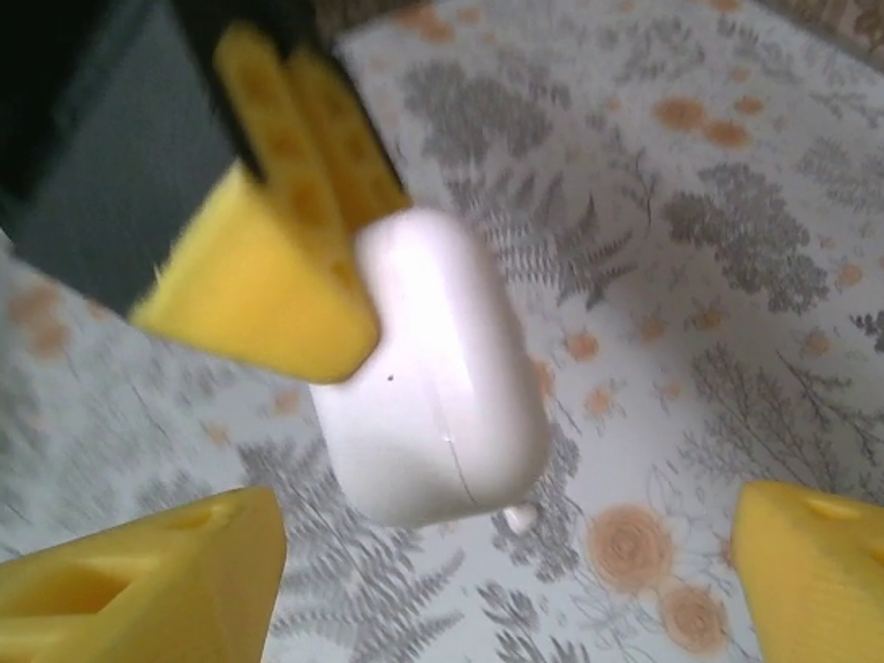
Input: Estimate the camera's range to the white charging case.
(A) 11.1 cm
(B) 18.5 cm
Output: (A) 11.1 cm
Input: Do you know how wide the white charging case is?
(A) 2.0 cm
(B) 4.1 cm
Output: (B) 4.1 cm
